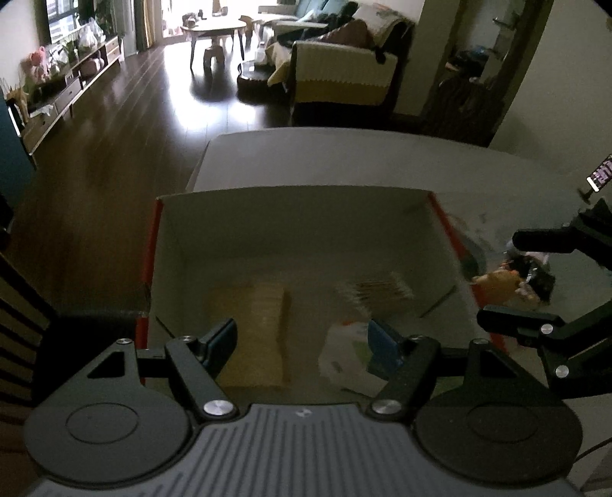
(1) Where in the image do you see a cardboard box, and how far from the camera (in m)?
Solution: (291, 237), 0.309m
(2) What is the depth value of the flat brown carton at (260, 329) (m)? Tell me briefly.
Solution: From the lens, the flat brown carton at (260, 329) is about 0.241m away.
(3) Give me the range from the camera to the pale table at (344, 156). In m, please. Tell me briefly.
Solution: Along the camera's viewing axis, the pale table at (344, 156) is 0.470m out.
